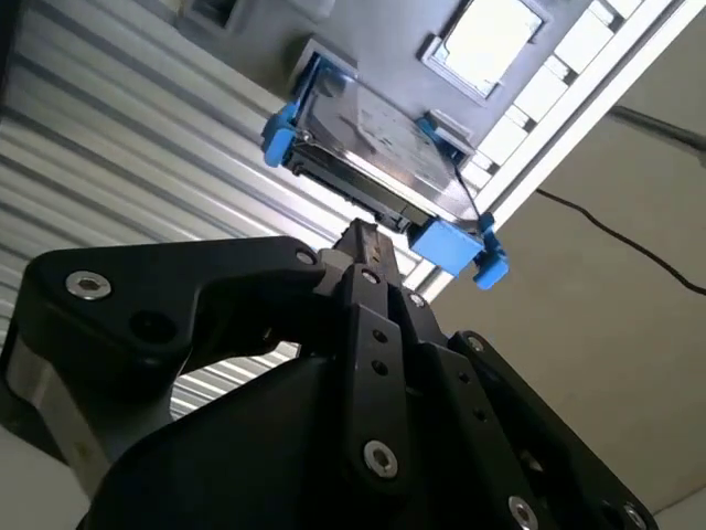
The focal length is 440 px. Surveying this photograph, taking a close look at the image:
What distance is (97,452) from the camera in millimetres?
62

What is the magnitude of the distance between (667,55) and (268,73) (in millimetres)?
1174

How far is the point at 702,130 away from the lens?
1134mm

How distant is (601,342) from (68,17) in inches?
66.99

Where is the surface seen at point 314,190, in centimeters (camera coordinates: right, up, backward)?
(-2.8, 5.7, -34.5)

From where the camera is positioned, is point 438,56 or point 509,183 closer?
point 438,56

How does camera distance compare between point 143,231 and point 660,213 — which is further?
point 660,213

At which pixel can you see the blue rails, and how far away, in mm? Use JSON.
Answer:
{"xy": [447, 244], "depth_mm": 185}

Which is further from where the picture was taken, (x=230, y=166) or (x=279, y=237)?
(x=230, y=166)

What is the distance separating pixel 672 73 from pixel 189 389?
1.28 m

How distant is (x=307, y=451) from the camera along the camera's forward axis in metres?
0.07

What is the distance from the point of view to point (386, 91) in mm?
298

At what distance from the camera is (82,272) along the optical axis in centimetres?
7.3

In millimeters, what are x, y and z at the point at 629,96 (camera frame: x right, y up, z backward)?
(703, 420, -1093)

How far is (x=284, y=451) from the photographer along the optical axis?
6.8 centimetres

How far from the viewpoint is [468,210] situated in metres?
0.21

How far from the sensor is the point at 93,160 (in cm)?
32.8

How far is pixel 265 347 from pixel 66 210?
32.6 centimetres
